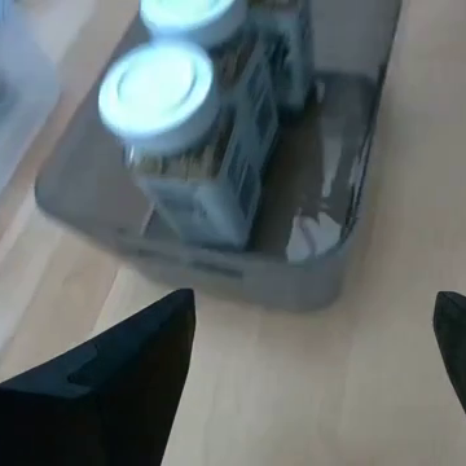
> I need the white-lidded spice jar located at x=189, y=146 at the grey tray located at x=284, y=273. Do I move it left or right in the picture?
Right.
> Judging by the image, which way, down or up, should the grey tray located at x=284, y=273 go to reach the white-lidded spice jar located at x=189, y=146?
Up.
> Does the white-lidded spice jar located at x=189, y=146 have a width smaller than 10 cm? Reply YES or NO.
YES.
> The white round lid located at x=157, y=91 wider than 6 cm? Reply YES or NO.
NO.
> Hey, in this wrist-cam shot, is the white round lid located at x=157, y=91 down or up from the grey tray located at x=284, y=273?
Up.
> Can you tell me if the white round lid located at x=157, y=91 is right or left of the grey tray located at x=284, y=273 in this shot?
Left.
